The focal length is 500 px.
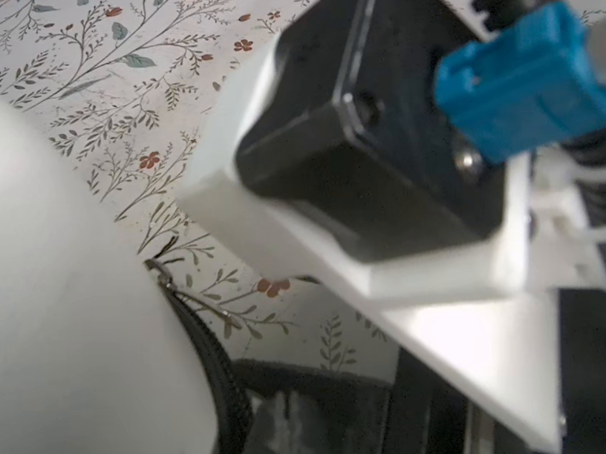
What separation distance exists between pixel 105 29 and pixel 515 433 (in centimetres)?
44.1

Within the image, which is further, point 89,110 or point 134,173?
point 89,110

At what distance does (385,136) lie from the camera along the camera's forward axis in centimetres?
6.8

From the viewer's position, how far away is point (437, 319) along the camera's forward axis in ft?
0.326

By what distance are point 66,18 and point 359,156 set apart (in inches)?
19.10

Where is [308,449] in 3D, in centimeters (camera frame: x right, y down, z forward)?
(0.1, 3.2, 8.4)

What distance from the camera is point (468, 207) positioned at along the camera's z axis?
76 mm

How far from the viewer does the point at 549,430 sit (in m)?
0.116

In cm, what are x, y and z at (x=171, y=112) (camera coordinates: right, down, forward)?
(-9.8, -8.1, 36.0)

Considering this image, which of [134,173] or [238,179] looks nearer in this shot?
[238,179]

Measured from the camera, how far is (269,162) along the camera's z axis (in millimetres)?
71

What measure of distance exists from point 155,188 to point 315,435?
0.847 ft

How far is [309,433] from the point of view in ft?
0.288

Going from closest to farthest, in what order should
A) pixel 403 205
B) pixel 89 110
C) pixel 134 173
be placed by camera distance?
pixel 403 205 → pixel 134 173 → pixel 89 110

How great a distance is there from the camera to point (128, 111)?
36.5 cm

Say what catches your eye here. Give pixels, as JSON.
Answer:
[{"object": "black zipper band", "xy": [226, 393]}]

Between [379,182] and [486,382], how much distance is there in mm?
55

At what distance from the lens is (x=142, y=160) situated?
0.334 meters
